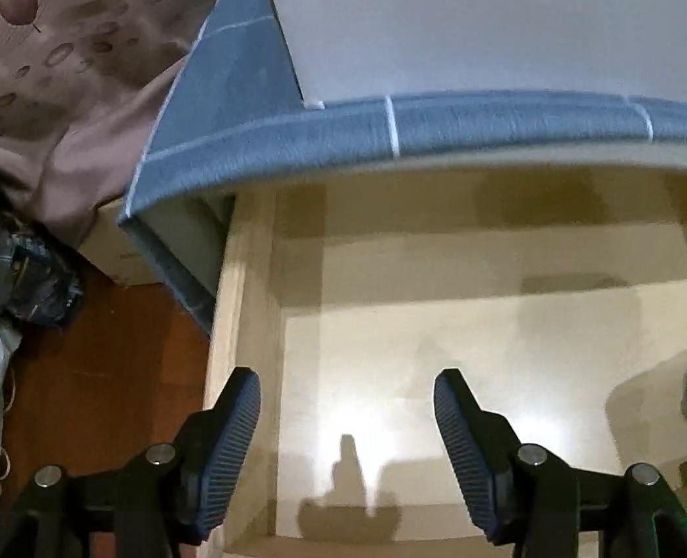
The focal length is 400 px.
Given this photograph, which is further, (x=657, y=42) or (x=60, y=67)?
(x=60, y=67)

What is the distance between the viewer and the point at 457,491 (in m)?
0.21

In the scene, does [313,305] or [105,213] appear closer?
[313,305]

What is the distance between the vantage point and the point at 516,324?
25.5cm

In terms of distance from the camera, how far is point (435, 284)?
277mm

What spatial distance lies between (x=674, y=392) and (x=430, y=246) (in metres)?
0.22

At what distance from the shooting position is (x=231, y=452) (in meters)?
0.09

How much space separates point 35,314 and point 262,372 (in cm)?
69.0

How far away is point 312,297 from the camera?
286 mm

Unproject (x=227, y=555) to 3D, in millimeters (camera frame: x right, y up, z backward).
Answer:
(-54, -129, -150)

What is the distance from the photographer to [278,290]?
0.28 metres

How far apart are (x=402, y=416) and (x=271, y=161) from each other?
171 mm

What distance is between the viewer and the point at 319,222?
31.3 centimetres

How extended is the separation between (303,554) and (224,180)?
0.18 m

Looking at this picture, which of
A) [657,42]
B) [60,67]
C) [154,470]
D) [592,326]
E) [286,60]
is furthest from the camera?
[60,67]

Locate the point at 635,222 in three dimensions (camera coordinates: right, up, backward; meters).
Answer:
(0.247, 0.046, -0.272)

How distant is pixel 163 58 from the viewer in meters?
0.46

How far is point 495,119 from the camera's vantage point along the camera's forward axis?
152 mm

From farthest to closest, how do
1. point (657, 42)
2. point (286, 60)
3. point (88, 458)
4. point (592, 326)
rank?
point (88, 458)
point (592, 326)
point (286, 60)
point (657, 42)

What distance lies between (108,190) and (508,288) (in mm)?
502

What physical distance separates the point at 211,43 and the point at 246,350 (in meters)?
0.20

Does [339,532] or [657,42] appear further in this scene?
[339,532]

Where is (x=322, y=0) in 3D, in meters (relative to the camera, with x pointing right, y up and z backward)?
(-0.008, 0.106, -0.127)
